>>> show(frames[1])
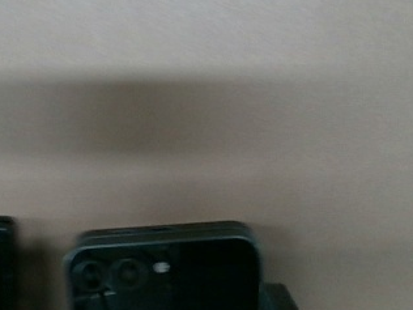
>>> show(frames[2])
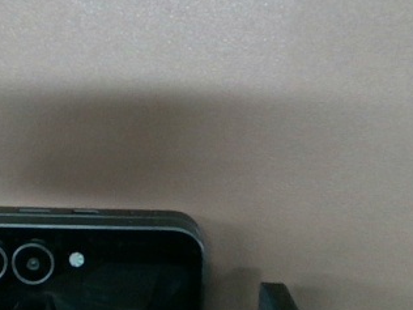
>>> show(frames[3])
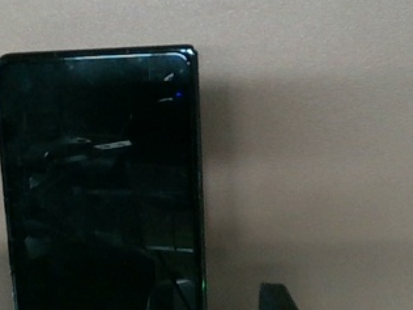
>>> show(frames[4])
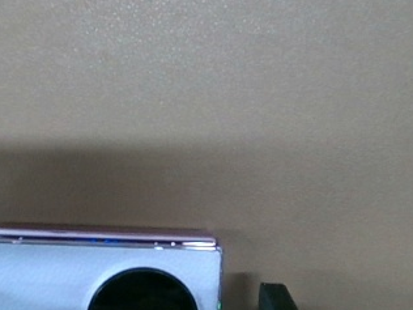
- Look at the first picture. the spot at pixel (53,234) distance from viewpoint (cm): 19.5
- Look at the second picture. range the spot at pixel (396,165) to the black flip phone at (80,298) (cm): 10.2
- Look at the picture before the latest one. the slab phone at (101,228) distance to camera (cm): 17.5
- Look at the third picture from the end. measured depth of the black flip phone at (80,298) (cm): 14.3
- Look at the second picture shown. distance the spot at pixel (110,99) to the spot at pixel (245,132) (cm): 4.1
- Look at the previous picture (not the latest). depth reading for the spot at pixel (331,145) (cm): 18.7
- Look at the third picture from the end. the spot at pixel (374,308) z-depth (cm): 17.2
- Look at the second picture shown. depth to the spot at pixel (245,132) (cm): 15.4
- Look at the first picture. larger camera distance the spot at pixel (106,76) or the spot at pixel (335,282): spot at pixel (335,282)
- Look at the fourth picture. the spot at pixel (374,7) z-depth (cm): 16.3
